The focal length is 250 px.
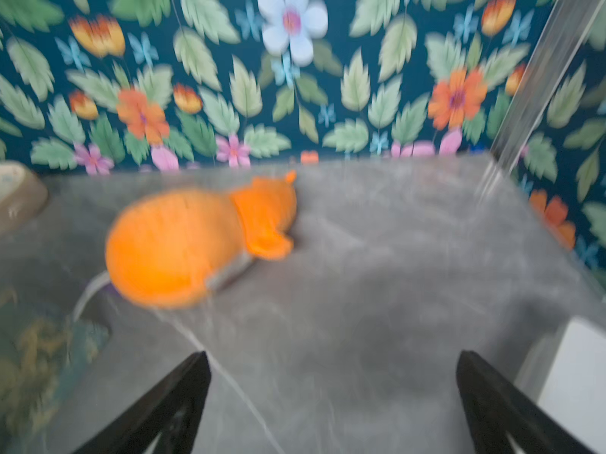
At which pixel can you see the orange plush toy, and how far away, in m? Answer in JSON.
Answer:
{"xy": [188, 243], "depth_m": 0.208}

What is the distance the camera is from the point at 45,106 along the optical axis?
1.313ft

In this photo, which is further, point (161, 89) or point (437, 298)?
point (161, 89)

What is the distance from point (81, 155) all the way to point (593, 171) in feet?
2.409

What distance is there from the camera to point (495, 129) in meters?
0.375

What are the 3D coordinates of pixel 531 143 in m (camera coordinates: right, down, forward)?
(0.337, -0.115, 0.347)

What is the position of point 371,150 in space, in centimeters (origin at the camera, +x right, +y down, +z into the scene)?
(11.5, -11.9, 41.2)

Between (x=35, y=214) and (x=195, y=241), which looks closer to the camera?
(x=195, y=241)

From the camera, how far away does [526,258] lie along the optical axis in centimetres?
26.6

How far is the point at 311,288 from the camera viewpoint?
0.269 metres

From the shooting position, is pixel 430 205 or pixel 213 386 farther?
pixel 430 205

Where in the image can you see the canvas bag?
(10, 373)

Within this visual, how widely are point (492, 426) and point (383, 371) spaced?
0.152m

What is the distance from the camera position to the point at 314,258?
0.292 meters

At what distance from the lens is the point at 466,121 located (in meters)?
0.371

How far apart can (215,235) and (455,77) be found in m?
0.364

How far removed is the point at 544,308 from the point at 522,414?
0.812ft

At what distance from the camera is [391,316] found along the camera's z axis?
24.1cm

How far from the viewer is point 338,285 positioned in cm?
26.8
